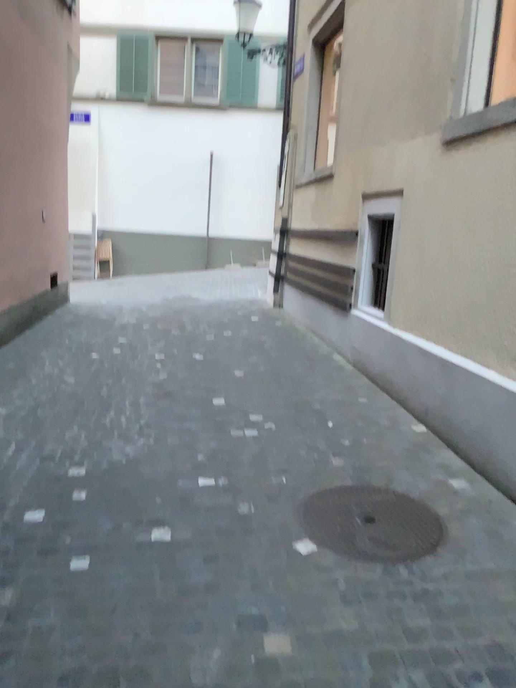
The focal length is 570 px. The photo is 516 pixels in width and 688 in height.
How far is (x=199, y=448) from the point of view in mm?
3709

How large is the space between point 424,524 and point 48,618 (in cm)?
175

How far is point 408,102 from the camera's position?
173 inches

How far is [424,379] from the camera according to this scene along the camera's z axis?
412 centimetres

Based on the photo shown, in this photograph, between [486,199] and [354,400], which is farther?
[354,400]

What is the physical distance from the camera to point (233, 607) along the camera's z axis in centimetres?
217

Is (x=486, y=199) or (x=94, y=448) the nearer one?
(x=486, y=199)

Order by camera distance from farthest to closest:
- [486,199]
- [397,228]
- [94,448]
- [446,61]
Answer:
[397,228], [446,61], [94,448], [486,199]

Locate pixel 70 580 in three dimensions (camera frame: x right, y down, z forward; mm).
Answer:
(-760, 991, 2318)

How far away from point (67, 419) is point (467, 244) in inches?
118

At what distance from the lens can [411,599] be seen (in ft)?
7.36

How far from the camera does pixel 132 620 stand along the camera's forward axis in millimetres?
2090

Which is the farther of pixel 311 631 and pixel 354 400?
pixel 354 400

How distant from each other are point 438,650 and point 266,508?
1.15m

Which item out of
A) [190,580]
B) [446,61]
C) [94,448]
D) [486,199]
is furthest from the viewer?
[446,61]

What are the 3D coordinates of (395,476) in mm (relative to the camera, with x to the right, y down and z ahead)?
(813, 820, 3361)

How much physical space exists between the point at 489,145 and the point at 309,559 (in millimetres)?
2565

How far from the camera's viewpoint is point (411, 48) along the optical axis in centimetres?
432

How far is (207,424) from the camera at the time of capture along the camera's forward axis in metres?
4.14

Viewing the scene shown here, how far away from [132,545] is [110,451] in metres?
1.13

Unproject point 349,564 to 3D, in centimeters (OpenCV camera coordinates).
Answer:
(40, 99, 247)

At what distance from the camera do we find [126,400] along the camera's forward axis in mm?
4602

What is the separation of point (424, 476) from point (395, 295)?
183 centimetres
